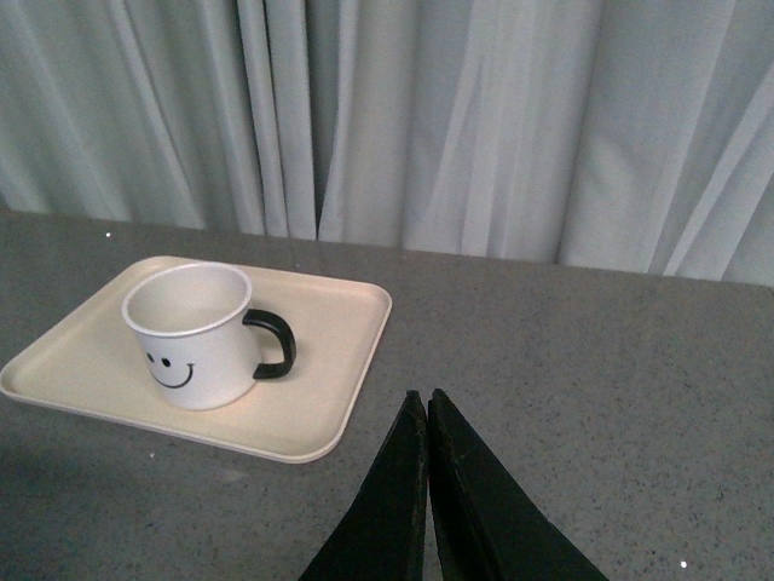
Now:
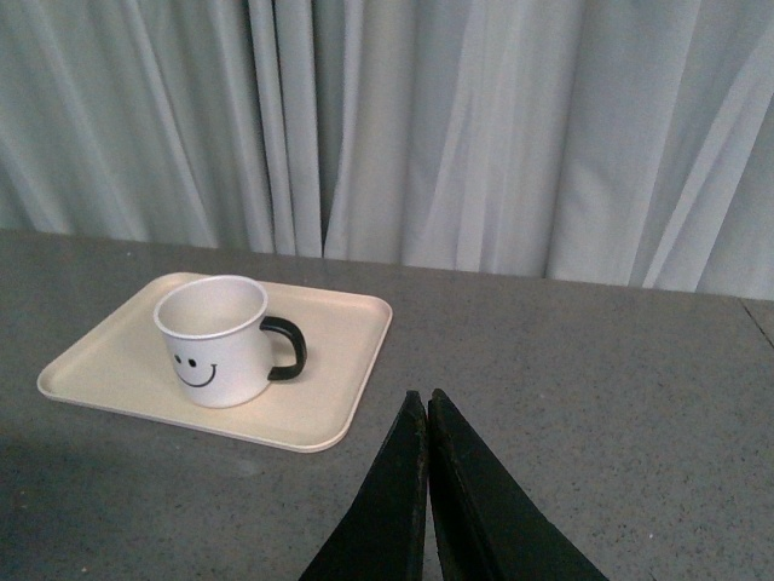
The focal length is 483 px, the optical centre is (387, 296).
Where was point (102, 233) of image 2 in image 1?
[81, 212]
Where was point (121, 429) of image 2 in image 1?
[90, 433]
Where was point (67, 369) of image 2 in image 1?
[33, 364]
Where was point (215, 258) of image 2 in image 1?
[202, 239]
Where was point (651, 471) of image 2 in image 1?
[681, 486]
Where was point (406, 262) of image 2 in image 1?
[408, 245]
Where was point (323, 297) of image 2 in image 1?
[317, 284]
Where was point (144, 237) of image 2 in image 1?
[125, 217]
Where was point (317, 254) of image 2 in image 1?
[311, 236]
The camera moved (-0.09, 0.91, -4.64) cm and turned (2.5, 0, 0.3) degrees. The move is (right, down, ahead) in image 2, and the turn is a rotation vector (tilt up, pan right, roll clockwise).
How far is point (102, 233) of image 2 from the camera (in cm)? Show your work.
In image 1: (81, 212)
Lens distortion: small
Corrected for the turn = (81, 212) rotated by (-2.5, 0, -0.3) degrees = (83, 235)
Shift in x = 83 - 102 = -19 px
Pixels from centre = 83 - 387 = -304 px
Depth = (focal length * move right - pixels from centre * move ahead) / shift = (483 * (-0.09) - (-304) * (-4.64)) / (-19) = (-43.47 - 1410.56) / (-19) = -1454.03 / (-19) = 76.5 cm
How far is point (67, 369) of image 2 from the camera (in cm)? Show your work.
In image 1: (33, 364)
Lens distortion: small
Corrected for the turn = (33, 364) rotated by (-2.5, 0, -0.3) degrees = (31, 388)
Shift in x = 31 - 67 = -36 px
Pixels from centre = 31 - 387 = -356 px
Depth = (focal length * move right - pixels from centre * move ahead) / shift = (483 * (-0.09) - (-356) * (-4.64)) / (-36) = (-43.47 - 1651.84) / (-36) = -1695.31 / (-36) = 47.1 cm
